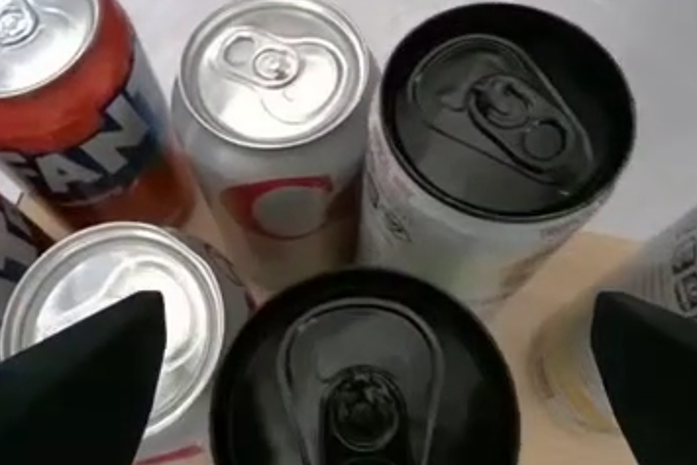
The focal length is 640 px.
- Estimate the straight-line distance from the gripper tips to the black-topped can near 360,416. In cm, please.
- approx. 1.9 cm
